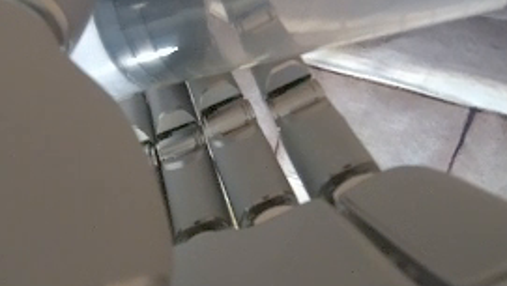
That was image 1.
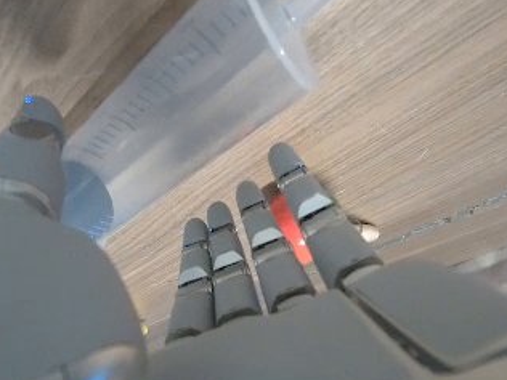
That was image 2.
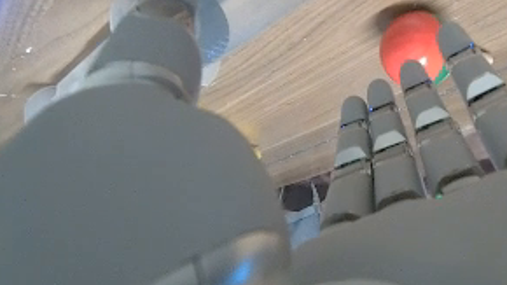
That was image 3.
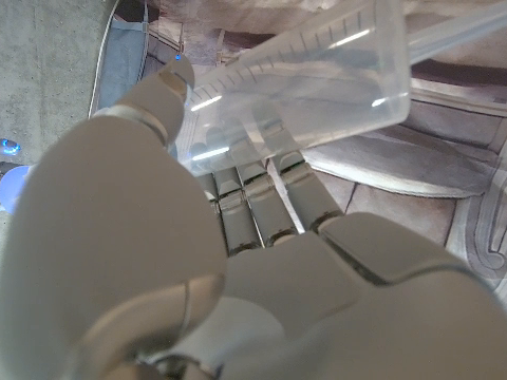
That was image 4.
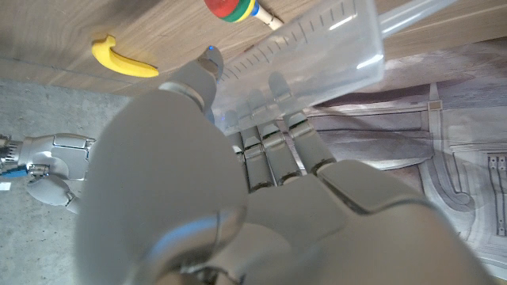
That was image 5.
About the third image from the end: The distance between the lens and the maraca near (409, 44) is 10 inches.
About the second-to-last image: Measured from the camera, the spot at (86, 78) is 31 inches away.
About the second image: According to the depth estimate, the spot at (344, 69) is 8 inches from the camera.
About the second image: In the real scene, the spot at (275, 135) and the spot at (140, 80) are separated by 4 inches, point to point.
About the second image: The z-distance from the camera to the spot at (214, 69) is 5 inches.
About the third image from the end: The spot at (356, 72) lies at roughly 16 inches from the camera.
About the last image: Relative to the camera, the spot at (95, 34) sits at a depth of 13 inches.
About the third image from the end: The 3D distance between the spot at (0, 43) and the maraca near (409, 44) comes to 10 inches.
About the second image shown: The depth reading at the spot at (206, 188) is 10 inches.
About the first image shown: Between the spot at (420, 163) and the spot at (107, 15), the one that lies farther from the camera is the spot at (420, 163).
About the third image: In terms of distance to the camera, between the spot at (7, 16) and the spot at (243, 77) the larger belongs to the spot at (243, 77).
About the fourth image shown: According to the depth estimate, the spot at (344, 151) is 20 inches from the camera.
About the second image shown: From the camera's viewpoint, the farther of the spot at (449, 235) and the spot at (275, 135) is the spot at (449, 235).
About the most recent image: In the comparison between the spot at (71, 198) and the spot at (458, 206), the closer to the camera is the spot at (71, 198).
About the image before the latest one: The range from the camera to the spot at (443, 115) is 19 inches.
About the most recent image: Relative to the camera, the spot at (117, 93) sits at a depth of 31 inches.
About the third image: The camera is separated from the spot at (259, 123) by 21 inches.
